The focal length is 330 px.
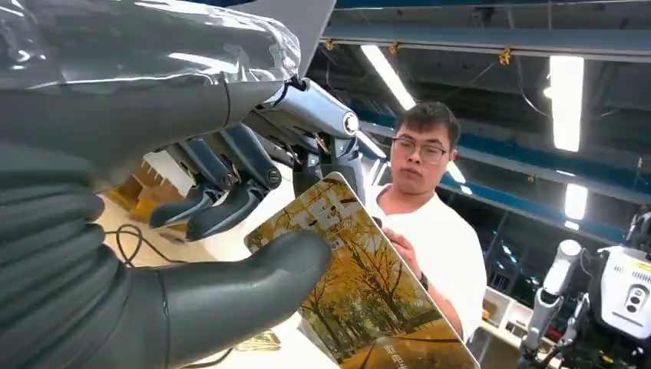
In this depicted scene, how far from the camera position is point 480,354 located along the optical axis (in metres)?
2.251

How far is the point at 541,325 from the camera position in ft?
5.173
